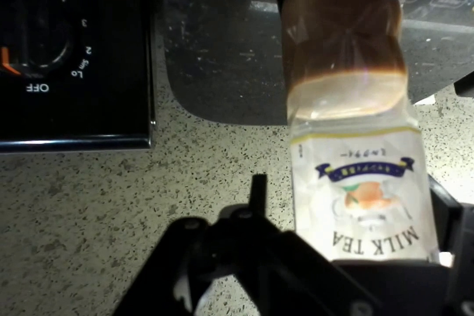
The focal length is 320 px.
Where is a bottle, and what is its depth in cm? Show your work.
Pixel: (363, 211)
Opposite edges: (291, 136), (417, 126)
Size in the image = sqrt((417 - 291)**2 + (136 - 126)**2) = 126 px
Physical size ~ 5.3 cm
Depth = focal length * physical size / size in the image = 320 * 5.3 / 126 = 13.5 cm
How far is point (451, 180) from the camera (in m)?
0.464
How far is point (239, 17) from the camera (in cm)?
18.2
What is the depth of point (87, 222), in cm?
32.1
